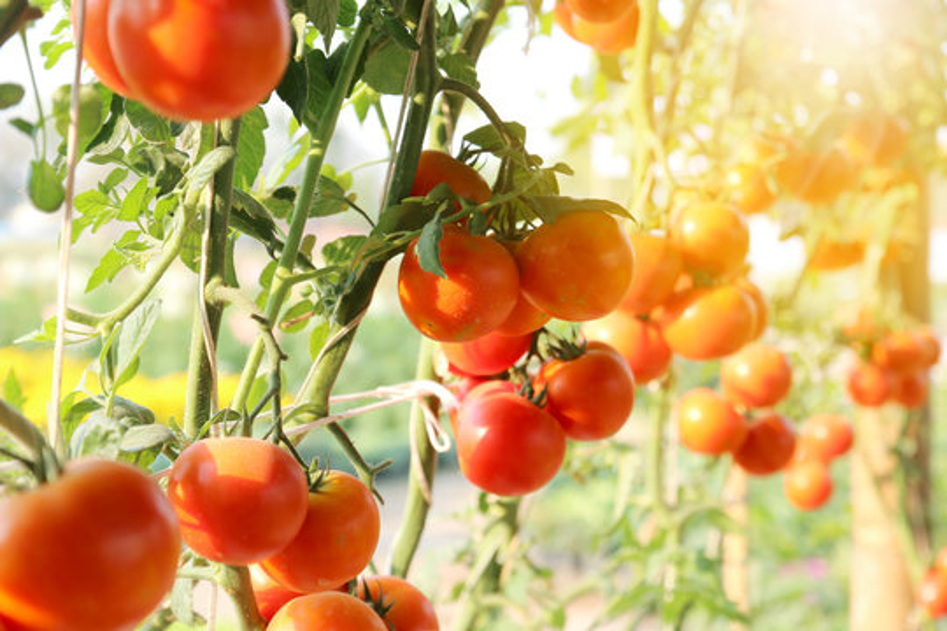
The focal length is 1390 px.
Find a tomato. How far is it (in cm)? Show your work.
Location: (237, 498)
Edge pixels: (169, 484), (304, 510)
Span in the image = √((304 − 169)² + (510 − 484)²) = 137 px
Physical span ≈ 6.4 cm
Depth = focal length × physical span / span in the image = 1390 × 6.4 / 137 = 64.9 cm
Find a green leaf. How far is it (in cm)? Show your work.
Location: (249, 148)
Edge pixels: (242, 188), (258, 107)
Span in the image = √((258 − 242)² + (188 − 107)²) = 83 px
Physical span ≈ 4.5 cm
Depth = focal length × physical span / span in the image = 1390 × 4.5 / 83 = 75.4 cm
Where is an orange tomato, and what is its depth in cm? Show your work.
Location: (711, 237)
Edge pixels: (677, 212), (742, 260)
Span in the image = √((742 − 677)² + (260 − 212)²) = 81 px
Physical span ≈ 6.1 cm
Depth = focal length × physical span / span in the image = 1390 × 6.1 / 81 = 104.7 cm
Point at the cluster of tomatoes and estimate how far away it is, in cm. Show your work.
Location: (893, 367)
Edge pixels: (849, 395), (937, 339)
Span in the image = √((937 − 849)² + (395 − 339)²) = 104 px
Physical span ≈ 12.7 cm
Depth = focal length × physical span / span in the image = 1390 × 12.7 / 104 = 169.7 cm
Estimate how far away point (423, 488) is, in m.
0.902
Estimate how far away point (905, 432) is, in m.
1.969
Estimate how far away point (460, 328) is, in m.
0.733
